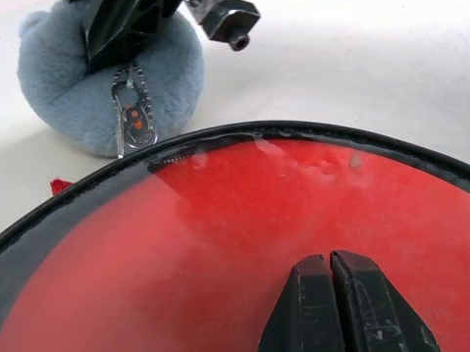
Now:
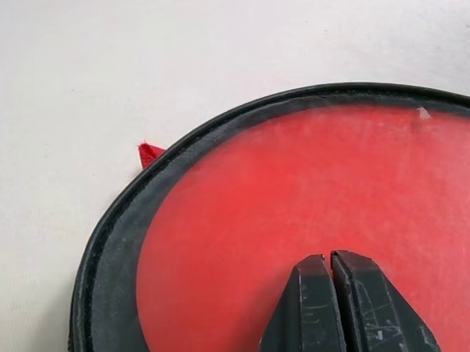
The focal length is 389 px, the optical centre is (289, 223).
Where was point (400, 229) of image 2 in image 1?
hidden
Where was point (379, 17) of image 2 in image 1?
[410, 39]
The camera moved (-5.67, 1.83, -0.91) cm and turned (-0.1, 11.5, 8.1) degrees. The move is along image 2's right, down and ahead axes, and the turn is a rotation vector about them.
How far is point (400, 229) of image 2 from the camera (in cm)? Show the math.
Same point in image 1: hidden, so can't triangulate
Estimated depth ≈ 12.7 cm
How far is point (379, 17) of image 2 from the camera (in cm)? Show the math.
Same point in image 1: (410, 39)
Lens distortion: small
With the camera's turn undone = (410, 39) rotated by (0.1, -11.5, -8.1) degrees = (303, 35)
Shift in x = 303 - 379 = -76 px
Pixels from centre = 303 - 289 = 14 px
Depth = (focal length × move right - pixels from centre × move ahead) / shift = (389 × (-5.67) - 14 × (-0.91)) / (-76) = (-2205.63 - (-12.74)) / (-76) = -2192.89 / (-76) = 28.9 cm
